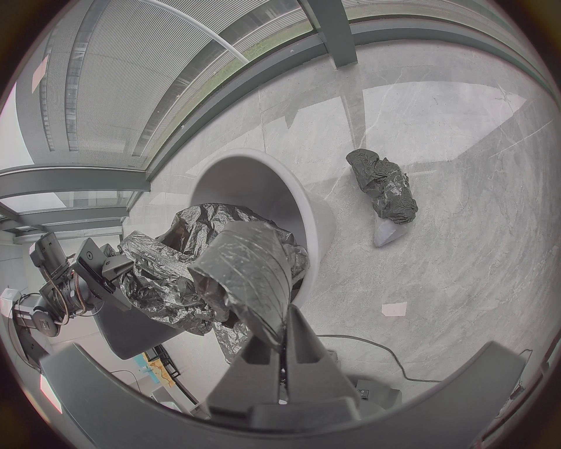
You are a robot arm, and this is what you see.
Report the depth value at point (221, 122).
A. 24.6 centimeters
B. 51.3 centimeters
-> B
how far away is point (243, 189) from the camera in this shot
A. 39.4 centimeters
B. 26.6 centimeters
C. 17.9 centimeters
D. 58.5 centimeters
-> B
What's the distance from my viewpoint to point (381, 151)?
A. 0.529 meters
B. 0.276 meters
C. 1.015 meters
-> B
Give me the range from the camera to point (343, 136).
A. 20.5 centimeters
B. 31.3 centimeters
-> B
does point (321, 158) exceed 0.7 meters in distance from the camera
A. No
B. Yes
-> A
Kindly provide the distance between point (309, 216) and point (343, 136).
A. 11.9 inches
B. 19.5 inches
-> A
